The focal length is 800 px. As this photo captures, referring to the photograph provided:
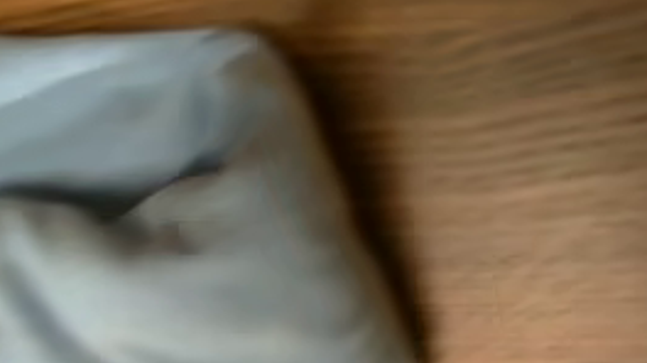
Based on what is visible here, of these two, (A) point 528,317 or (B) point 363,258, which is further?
(A) point 528,317

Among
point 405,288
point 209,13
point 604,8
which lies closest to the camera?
point 604,8

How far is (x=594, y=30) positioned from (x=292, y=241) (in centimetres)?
7.3

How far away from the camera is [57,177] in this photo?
0.20m

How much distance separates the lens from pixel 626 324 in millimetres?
195

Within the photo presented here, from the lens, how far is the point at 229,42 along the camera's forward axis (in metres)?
0.18

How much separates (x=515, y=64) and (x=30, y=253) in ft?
0.37

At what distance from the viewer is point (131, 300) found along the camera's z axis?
0.546 ft

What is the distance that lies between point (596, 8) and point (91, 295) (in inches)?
4.69

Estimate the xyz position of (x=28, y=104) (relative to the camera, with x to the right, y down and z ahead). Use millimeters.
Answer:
(-77, -20, 202)

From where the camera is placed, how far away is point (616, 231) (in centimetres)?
18.4

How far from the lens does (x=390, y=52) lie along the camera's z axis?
0.18 metres

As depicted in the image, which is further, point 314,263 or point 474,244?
point 474,244

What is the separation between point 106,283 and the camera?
167 millimetres

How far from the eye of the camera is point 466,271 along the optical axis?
0.654 feet

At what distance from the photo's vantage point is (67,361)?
17.5cm

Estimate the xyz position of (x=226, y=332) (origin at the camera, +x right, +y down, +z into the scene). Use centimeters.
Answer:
(-2.1, 3.2, 16.5)

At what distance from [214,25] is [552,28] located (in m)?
0.07

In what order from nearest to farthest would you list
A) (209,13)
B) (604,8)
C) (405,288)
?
1. (604,8)
2. (209,13)
3. (405,288)

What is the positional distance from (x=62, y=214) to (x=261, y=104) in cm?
5.3

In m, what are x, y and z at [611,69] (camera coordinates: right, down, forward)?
(0.058, -0.022, 0.167)

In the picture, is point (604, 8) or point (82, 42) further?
point (82, 42)

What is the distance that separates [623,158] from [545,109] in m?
0.02
